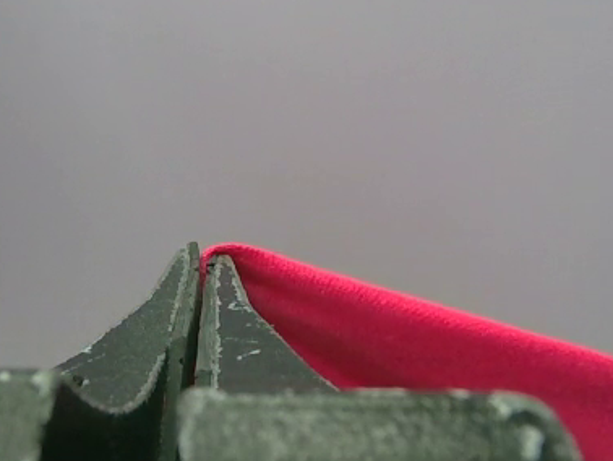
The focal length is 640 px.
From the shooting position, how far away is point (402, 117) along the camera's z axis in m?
0.70

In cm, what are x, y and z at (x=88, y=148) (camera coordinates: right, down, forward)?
(-23.8, -8.9, 66.9)

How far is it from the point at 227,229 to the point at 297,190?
9.2 cm

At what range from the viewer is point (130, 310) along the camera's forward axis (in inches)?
29.62

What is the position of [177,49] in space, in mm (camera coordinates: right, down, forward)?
(-134, -188, 640)

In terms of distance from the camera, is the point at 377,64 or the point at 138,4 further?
the point at 377,64

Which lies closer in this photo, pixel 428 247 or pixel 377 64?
pixel 377 64

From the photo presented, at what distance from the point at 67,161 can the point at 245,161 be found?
19.7cm

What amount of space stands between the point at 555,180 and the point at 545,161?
27mm

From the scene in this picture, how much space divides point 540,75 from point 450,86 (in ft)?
0.32

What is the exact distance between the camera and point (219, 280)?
0.12 meters

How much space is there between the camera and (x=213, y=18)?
63.2cm

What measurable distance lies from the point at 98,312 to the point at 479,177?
1.540ft

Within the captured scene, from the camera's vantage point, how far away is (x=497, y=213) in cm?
75.1

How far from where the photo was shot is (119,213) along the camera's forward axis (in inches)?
27.66

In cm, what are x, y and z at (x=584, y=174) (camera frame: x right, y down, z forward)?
(30.9, -6.4, 74.3)

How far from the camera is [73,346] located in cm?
76.2

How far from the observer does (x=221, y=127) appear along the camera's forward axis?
67.8cm

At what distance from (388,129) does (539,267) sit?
9.94 inches

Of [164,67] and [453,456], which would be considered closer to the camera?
[453,456]

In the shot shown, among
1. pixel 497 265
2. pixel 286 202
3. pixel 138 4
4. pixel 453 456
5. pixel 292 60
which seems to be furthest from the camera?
pixel 497 265

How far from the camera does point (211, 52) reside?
64.5 cm

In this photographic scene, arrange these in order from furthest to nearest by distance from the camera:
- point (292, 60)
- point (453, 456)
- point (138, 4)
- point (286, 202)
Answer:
point (286, 202)
point (292, 60)
point (138, 4)
point (453, 456)
